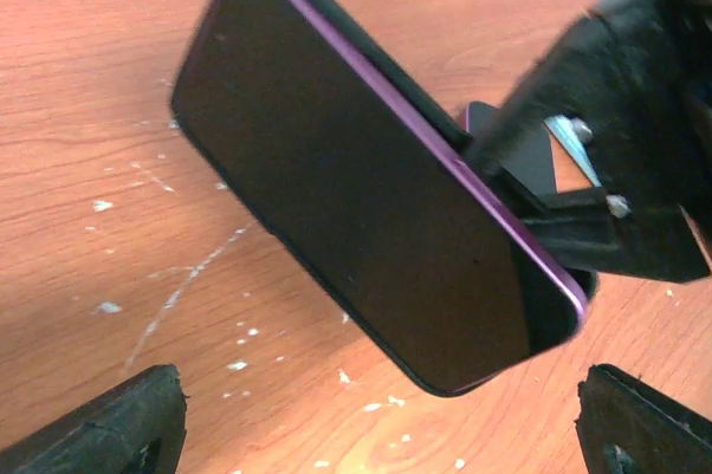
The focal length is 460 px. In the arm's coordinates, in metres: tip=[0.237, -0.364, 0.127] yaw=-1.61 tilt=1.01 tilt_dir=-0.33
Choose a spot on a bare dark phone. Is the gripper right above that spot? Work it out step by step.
Bare dark phone: pixel (343, 170)
Spot straight below the gripper: (259, 439)
Error right in the picture ~ -0.004 m
Error up in the picture ~ 0.070 m
Picture right, in the arm's axes = (cos(yaw), sin(yaw)) = (cos(-1.61), sin(-1.61)) = (-0.039, -0.999)
Picture up, in the arm's axes = (-sin(yaw), cos(yaw)) = (0.999, -0.039)
Move = error right * picture right + error up * picture up = -0.004 * (-0.039, -0.999) + 0.070 * (0.999, -0.039) = (0.070, 0.001) m
New position = tip + move = (0.237, -0.364) + (0.070, 0.001) = (0.307, -0.363) m
Length of the move = sqrt(0.070**2 + 0.001**2) = 0.070 m
Lined up (within 0.02 m)? 0.070 >= 0.02, so no
